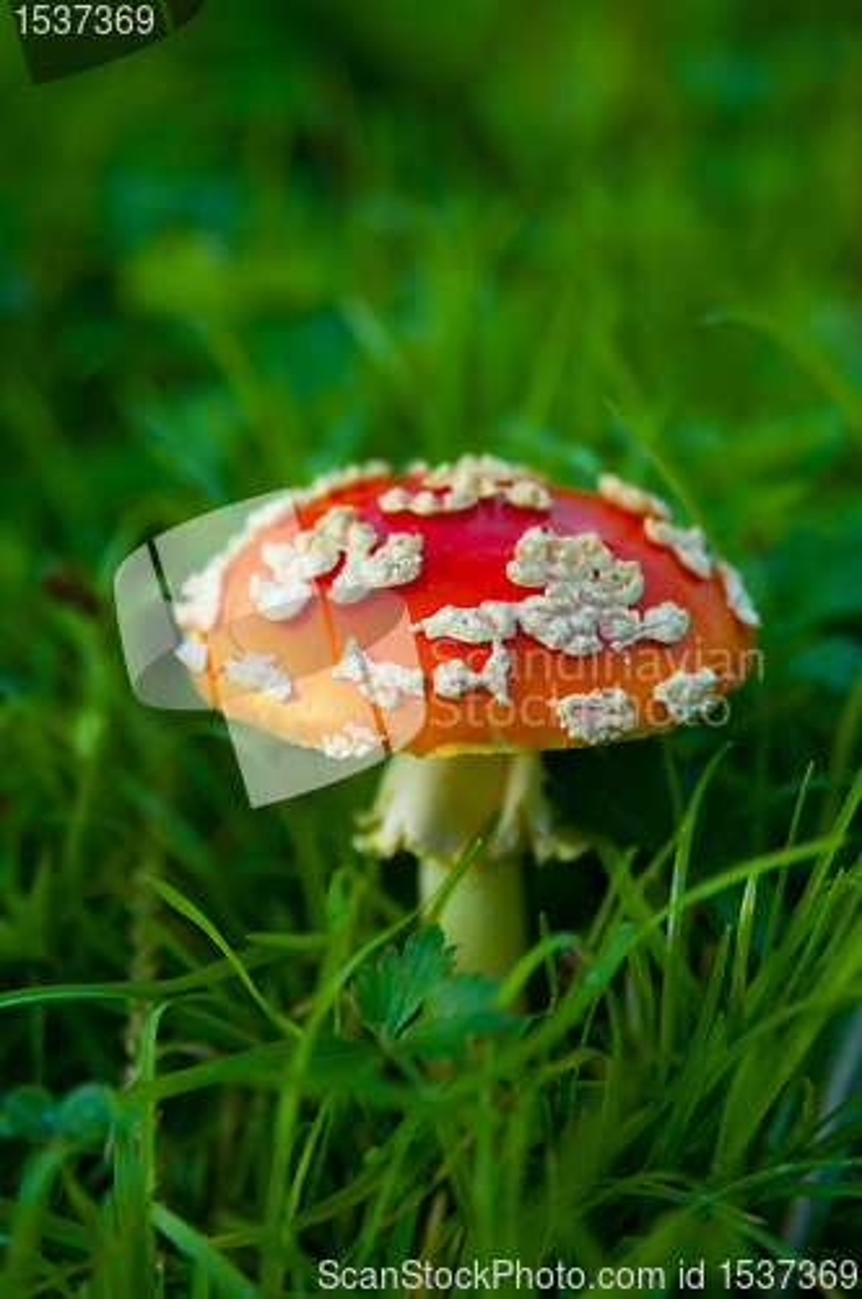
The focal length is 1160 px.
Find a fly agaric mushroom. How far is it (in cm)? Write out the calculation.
Pixel: (479, 653)
Endpoints: (183, 648), (749, 658)
Size in pixels = sqrt((749 - 183)^2 + (658 - 648)^2) = 566 px
True size ≈ 9.3 cm
Distance = focal length * true size / size in pixels = 1160 * 9.3 / 566 = 19.1 cm
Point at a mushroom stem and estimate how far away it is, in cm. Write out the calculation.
Pixel: (450, 835)
Endpoints: (434, 759), (520, 1009)
Size in pixels = sqrt((520 - 434)^2 + (1009 - 759)^2) = 264 px
True size ≈ 5.0 cm
Distance = focal length * true size / size in pixels = 1160 * 5.0 / 264 = 22.0 cm
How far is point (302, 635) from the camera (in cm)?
18.7
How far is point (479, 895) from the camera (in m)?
0.225
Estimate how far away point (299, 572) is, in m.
0.192
